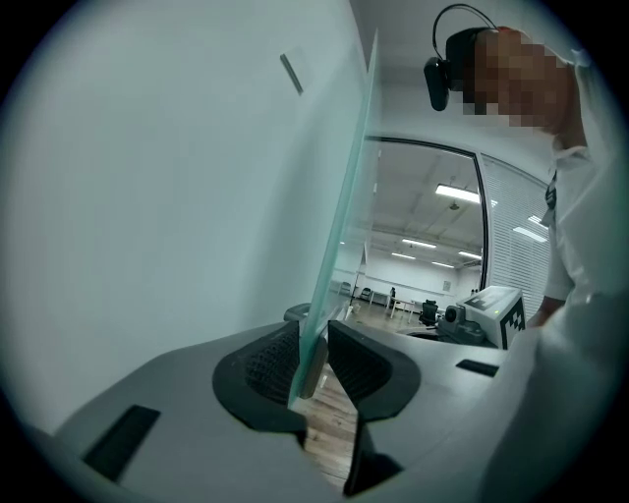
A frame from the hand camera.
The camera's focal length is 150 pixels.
Is the spot at (207, 201) less than 70 millimeters away from where the picture was taken? -> no
Now determine: the spot at (240, 122) or the spot at (306, 194), which is farther from the camera? -> the spot at (306, 194)
What's the distance between the spot at (207, 201) and the spot at (236, 144)? -> about 76 millimeters
What is the distance between the spot at (240, 122) and the spot at (241, 256), measured point to point? -> about 172 millimeters
Depth estimate for the spot at (241, 256), please. -> about 191 millimeters
is the spot at (236, 144) nearer to camera compared to the spot at (435, 264) -> yes
Please report the distance between the lens and the spot at (391, 274). -> about 4375 millimeters
Please compute the straight-line distance between the spot at (435, 264) and the spot at (391, 274). -> about 1563 millimeters
